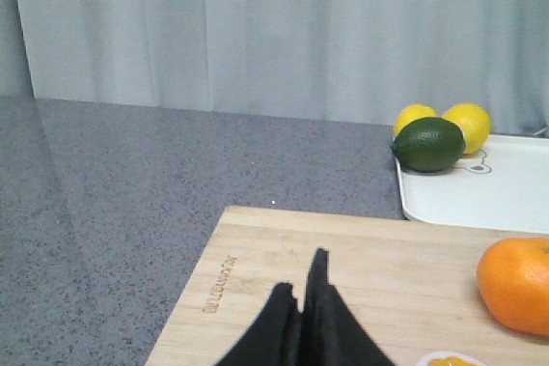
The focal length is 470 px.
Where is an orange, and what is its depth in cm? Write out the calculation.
Position in the image: (535, 284)
Edges: (535, 237), (535, 334)
Apparent span = 334 - 237 = 97 px
True span ≈ 6.8 cm
Depth = focal length · true span / apparent span = 470 · 6.8 / 97 = 32.9 cm
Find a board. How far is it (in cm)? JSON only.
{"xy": [290, 271], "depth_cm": 38.5}
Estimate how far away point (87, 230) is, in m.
0.455
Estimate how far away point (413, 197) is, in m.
0.536
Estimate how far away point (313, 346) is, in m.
0.103
